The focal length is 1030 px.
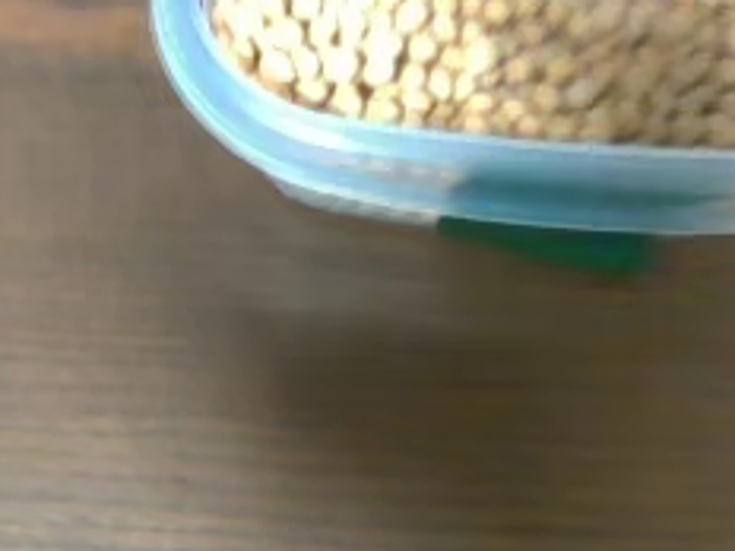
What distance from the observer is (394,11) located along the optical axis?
0.219 meters

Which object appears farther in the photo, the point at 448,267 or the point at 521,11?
the point at 448,267

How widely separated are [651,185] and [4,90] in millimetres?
162

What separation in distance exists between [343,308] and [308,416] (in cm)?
2.8

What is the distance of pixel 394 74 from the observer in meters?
0.213

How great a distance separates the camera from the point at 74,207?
252 mm

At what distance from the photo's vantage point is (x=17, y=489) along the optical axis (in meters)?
0.229

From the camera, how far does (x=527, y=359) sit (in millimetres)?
252

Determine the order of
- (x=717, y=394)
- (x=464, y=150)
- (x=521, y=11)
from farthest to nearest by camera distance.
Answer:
(x=717, y=394) > (x=521, y=11) > (x=464, y=150)

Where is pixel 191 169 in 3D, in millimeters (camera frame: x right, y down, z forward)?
(-45, -27, 259)

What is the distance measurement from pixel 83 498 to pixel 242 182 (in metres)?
0.087

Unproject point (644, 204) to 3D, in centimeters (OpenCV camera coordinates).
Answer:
(4.6, -1.2, 19.0)

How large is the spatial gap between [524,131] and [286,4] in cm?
5.3

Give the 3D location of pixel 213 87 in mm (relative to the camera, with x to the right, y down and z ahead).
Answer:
(-28, -34, 186)

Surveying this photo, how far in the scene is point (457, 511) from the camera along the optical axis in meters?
0.239

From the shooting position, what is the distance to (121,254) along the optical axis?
0.250 m

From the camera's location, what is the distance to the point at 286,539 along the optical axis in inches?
9.14

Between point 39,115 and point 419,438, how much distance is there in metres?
0.126

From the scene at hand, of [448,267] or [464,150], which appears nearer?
[464,150]

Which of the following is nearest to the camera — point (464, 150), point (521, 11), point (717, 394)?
point (464, 150)

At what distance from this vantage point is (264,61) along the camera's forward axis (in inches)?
7.83

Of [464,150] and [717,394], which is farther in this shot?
[717,394]

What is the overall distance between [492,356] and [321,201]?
0.179ft
